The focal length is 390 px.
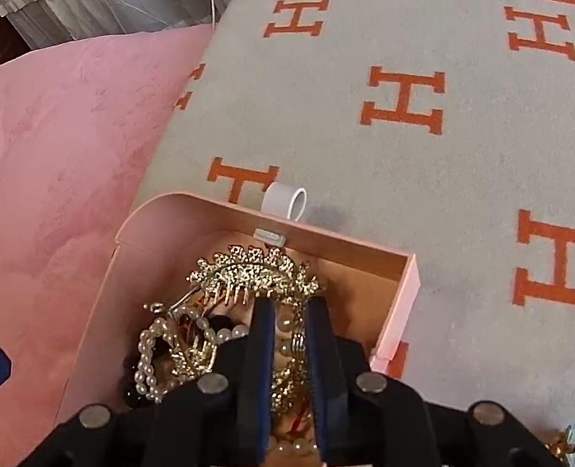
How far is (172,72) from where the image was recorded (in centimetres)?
49.0

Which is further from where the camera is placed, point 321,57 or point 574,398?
point 321,57

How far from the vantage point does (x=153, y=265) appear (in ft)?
0.63

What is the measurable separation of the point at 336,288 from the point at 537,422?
4.41 inches

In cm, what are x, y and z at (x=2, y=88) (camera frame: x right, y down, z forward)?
(-79.6, -38.7, 79.6)

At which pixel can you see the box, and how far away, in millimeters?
[402, 297], 125 millimeters

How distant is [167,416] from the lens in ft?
0.23

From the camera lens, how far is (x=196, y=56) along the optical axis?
0.48m

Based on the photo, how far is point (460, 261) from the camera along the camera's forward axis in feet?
0.52

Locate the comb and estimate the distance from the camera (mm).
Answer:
(252,278), 174 mm

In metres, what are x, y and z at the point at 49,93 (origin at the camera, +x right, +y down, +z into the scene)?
(-0.490, -0.278, 0.640)

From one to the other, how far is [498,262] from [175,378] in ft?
0.54

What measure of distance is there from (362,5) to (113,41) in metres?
0.58

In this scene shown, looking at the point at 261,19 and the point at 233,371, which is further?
the point at 261,19

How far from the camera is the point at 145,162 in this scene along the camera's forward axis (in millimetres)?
444

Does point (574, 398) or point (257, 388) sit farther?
point (574, 398)

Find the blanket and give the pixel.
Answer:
(474, 127)

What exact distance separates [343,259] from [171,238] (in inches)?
3.52

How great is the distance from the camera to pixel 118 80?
1.780 feet

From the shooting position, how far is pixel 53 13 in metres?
1.25
